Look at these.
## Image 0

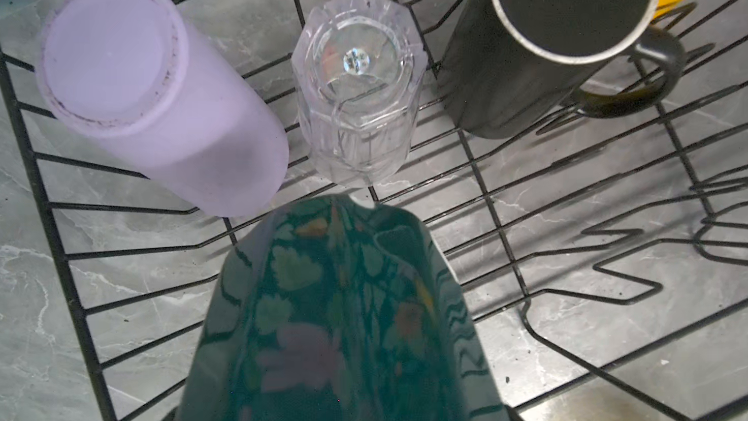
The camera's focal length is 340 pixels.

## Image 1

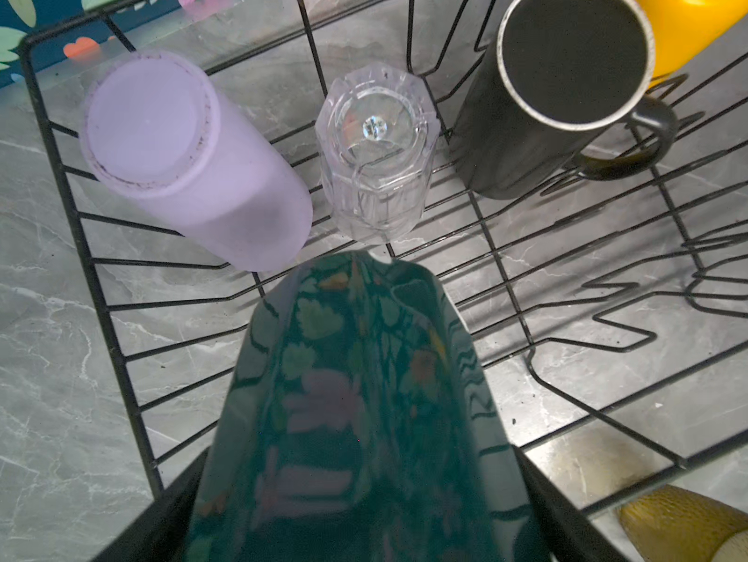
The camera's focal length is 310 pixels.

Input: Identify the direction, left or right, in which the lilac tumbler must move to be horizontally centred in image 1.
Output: right
